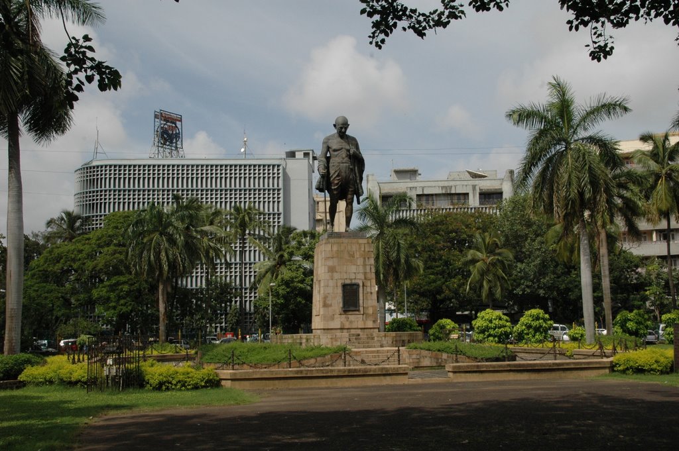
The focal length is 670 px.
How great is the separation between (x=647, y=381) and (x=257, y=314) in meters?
52.1

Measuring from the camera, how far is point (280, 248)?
55250 mm

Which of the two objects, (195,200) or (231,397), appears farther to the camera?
(195,200)

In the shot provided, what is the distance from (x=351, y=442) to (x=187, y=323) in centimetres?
6469

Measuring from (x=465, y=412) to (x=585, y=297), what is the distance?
730 inches

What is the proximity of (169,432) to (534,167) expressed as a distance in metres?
22.1

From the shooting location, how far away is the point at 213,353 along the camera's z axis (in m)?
20.4

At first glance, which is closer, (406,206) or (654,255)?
(406,206)

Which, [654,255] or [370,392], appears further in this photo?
[654,255]

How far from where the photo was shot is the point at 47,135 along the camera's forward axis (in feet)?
79.4

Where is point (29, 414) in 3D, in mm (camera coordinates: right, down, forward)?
(-5766, 3527, 12555)

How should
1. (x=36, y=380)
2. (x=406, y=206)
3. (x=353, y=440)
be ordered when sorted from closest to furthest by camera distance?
(x=353, y=440) < (x=36, y=380) < (x=406, y=206)

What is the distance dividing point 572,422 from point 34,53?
15.9 meters

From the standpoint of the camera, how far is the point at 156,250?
1722 inches

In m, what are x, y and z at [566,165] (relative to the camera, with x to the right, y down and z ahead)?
(9.16, -2.41, 27.22)

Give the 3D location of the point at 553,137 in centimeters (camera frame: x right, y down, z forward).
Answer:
(884, -365, 2791)

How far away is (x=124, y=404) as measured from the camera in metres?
13.8

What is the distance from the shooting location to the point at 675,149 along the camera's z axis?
37.8m

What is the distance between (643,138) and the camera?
39750mm

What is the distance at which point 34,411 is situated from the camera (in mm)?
13070

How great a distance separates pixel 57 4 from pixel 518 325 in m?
22.5

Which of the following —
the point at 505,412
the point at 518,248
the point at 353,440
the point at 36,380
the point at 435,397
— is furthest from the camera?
the point at 518,248

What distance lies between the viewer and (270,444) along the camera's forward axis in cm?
897
